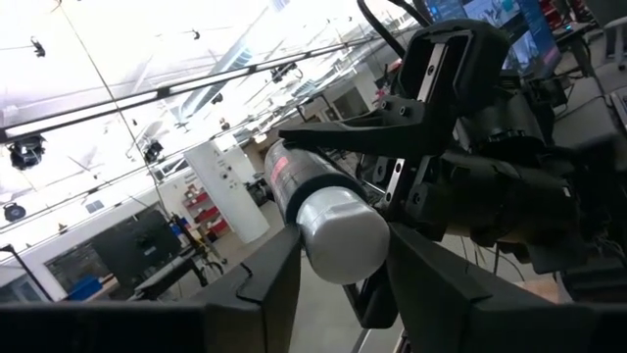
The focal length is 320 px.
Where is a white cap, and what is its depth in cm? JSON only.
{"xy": [345, 229], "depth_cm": 9.5}
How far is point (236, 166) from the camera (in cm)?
527.0
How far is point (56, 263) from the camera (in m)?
3.804
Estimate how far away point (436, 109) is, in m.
0.166
